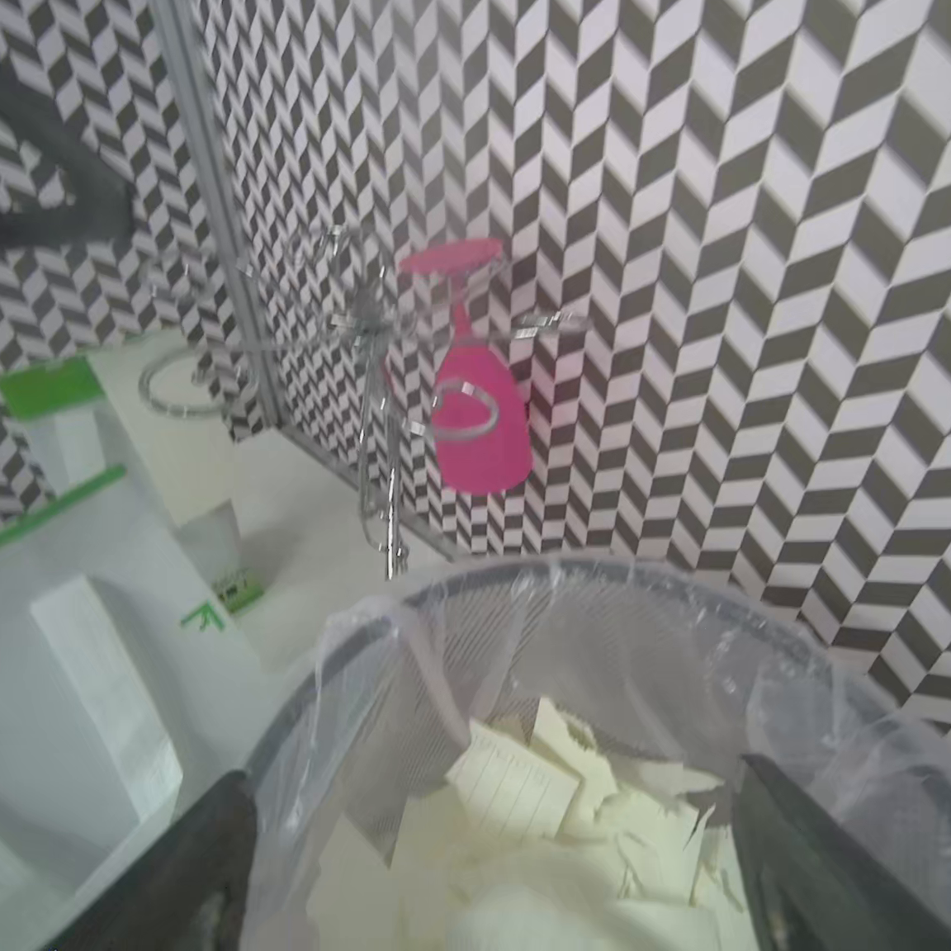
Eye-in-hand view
**Determine the physical width of the paper at column 514, row 787. No need to be exact.**
0.05 m

